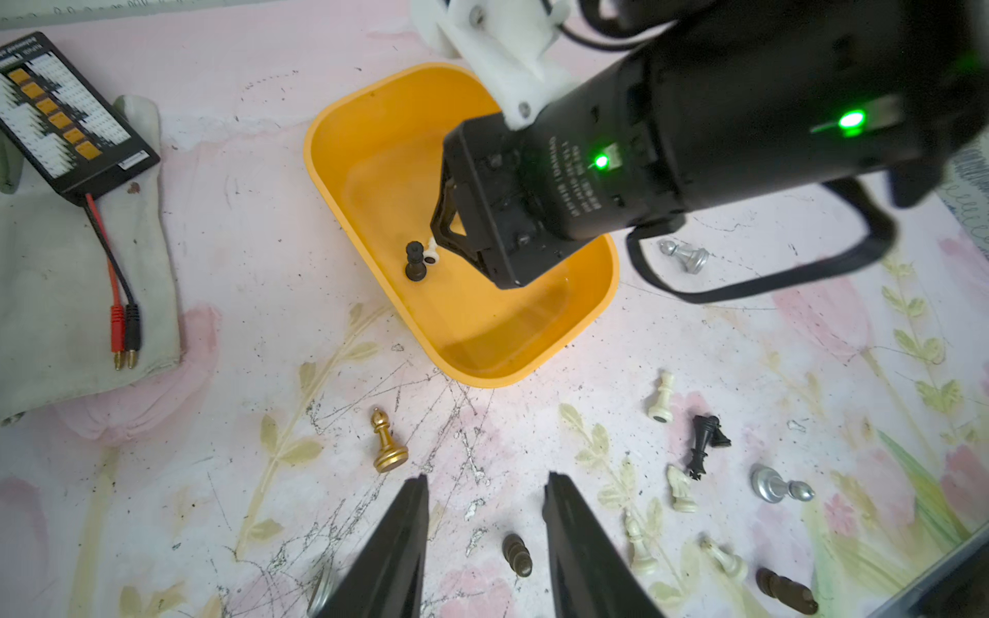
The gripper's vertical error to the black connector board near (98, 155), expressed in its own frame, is 60 millimetres up.
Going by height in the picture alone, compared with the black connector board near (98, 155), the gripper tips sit lower.
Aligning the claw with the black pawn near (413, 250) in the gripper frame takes 57 millimetres to the left and 0 millimetres up.
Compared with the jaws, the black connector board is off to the left.
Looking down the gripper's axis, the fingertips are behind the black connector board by 227 millimetres.
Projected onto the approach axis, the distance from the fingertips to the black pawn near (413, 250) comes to 192 millimetres.
